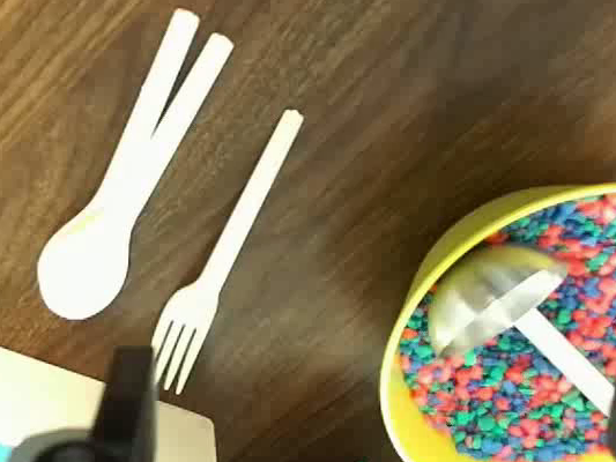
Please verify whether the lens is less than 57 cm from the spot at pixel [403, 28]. yes
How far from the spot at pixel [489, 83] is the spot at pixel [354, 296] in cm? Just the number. 11.9
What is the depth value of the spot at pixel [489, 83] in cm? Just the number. 38.8
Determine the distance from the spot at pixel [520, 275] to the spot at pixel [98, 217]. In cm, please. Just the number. 18.3
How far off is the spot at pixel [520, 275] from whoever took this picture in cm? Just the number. 35.3
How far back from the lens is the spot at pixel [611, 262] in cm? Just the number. 39.8
